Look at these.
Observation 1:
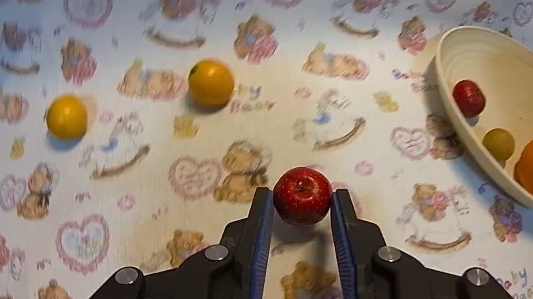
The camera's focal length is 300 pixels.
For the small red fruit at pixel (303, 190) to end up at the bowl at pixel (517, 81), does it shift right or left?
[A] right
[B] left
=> A
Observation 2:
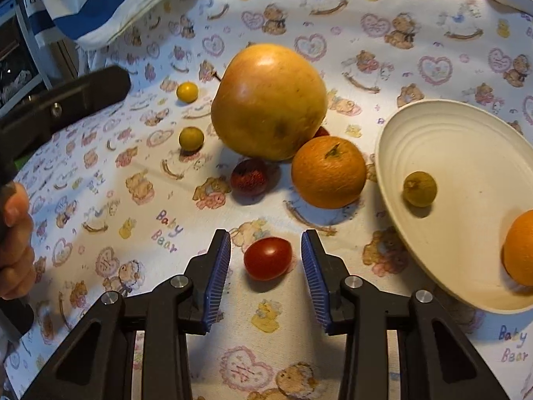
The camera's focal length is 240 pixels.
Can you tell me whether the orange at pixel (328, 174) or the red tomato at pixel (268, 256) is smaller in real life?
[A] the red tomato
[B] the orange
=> A
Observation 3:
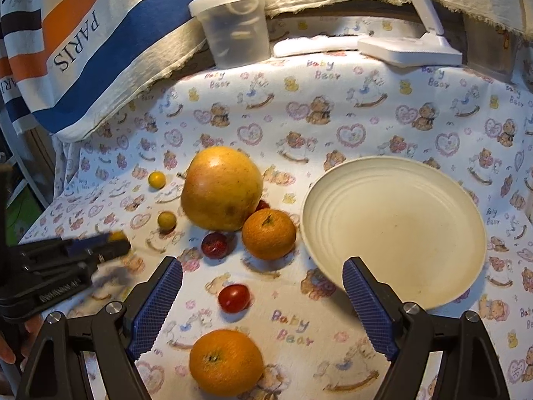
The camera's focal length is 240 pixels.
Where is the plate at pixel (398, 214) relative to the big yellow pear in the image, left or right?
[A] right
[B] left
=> A
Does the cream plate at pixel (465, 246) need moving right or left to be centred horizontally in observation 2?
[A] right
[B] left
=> B
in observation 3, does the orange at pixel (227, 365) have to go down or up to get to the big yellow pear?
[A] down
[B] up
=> B
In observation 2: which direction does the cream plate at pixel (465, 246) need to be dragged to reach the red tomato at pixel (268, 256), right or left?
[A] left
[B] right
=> A
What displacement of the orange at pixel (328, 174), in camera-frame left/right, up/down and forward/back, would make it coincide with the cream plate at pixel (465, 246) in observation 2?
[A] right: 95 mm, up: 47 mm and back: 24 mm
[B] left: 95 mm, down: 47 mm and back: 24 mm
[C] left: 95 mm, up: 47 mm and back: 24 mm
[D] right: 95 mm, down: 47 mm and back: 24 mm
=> D
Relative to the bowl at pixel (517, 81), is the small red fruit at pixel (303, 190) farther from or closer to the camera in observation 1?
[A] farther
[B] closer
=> B
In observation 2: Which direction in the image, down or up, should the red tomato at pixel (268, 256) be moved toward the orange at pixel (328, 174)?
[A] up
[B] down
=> A
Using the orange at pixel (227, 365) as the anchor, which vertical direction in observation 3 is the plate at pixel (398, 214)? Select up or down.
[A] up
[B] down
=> A
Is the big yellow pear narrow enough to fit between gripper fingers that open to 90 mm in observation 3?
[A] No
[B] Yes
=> B
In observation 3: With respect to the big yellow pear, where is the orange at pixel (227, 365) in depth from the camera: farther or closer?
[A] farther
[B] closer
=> B
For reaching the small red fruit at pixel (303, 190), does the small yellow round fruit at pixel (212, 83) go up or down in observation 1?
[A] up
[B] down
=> B
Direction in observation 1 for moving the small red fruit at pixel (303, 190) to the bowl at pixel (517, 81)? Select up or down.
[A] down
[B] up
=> B
